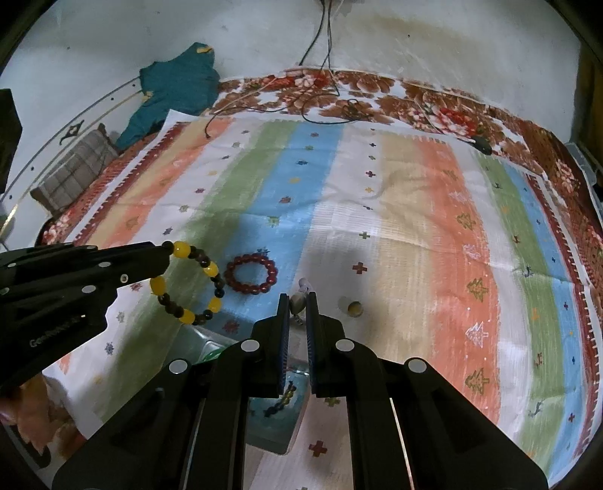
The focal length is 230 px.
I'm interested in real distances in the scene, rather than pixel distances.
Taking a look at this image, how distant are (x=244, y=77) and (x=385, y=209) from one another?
0.900 meters

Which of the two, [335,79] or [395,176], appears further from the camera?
[335,79]

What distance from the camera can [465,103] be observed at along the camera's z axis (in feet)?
1.917

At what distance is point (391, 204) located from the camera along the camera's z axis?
0.373 meters

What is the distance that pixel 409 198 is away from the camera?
380mm

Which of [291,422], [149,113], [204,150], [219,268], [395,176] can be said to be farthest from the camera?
[149,113]

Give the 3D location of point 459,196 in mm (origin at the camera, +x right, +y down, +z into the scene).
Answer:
(322, -102, 383)

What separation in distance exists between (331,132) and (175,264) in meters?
0.474

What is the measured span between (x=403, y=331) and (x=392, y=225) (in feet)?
0.546

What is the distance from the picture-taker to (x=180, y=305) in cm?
28.6

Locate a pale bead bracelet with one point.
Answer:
(298, 302)

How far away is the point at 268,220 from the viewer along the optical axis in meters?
0.373

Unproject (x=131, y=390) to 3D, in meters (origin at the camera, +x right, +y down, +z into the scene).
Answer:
(-0.227, 0.193, 0.202)

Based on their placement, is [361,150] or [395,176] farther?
[361,150]

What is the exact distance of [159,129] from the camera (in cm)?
67.5

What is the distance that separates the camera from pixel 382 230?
0.340 metres

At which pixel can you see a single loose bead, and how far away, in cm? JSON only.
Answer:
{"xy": [354, 308], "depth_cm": 27.5}

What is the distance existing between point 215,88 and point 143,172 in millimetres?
531

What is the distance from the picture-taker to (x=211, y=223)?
0.378m
